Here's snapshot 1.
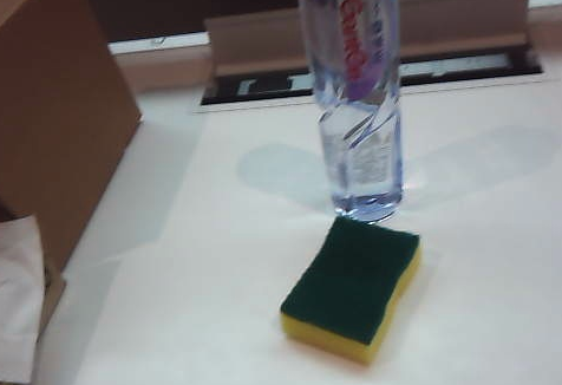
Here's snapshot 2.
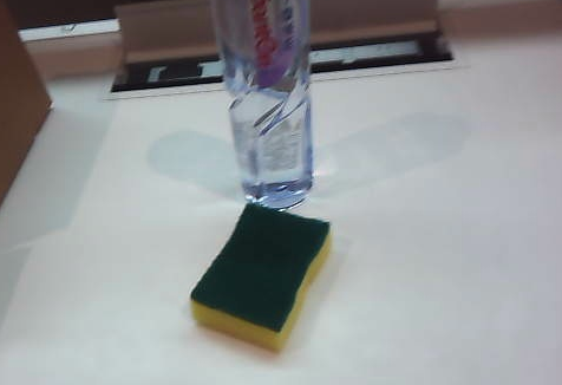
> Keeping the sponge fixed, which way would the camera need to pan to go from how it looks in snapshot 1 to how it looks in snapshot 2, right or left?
Right
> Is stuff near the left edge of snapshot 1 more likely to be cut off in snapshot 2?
Yes
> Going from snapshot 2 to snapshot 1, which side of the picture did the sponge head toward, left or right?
Right
